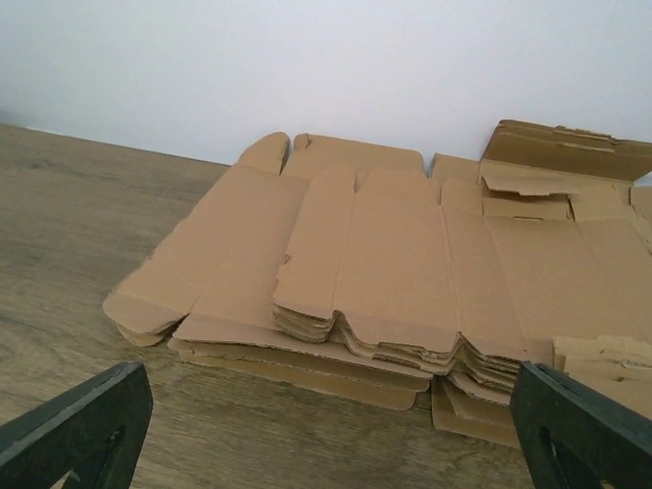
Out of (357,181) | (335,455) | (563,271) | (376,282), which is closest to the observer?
(335,455)

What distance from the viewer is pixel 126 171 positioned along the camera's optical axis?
47.6 cm

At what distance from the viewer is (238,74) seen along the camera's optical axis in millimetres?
489

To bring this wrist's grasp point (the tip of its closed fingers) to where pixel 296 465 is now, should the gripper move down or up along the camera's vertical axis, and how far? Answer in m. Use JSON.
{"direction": "down", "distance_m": 0.088}

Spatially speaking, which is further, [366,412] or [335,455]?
[366,412]

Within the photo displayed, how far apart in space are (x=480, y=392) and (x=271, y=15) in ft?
1.423

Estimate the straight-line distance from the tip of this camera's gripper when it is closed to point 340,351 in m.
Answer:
0.156

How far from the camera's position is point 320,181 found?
0.429 metres

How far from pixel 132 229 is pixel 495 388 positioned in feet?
1.108

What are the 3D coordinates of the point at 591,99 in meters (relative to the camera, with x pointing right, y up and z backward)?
(0.295, 0.160, -0.434)

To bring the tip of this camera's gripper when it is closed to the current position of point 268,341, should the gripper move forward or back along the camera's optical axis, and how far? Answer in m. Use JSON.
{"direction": "forward", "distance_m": 0.143}

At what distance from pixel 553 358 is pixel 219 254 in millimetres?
266

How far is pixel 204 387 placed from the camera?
0.828 feet

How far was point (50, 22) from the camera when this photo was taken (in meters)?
0.494

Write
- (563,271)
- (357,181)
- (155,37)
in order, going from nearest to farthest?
(563,271)
(357,181)
(155,37)

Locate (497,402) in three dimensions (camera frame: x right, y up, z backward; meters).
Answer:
(0.096, -0.088, -0.218)

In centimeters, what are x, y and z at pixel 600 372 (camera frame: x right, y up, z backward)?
(16.0, -7.4, -22.8)

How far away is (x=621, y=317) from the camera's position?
307 mm

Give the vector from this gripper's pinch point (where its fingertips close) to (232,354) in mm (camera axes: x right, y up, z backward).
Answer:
(-56, -31, -143)

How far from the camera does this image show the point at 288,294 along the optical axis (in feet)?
0.965

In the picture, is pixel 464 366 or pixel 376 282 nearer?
pixel 464 366

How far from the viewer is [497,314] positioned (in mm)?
305

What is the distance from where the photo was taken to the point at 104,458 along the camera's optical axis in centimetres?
8.4

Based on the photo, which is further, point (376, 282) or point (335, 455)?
point (376, 282)

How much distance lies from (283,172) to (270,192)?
0.173 feet

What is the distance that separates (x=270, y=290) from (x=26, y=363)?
0.167 metres

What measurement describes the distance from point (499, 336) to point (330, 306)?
0.411 feet
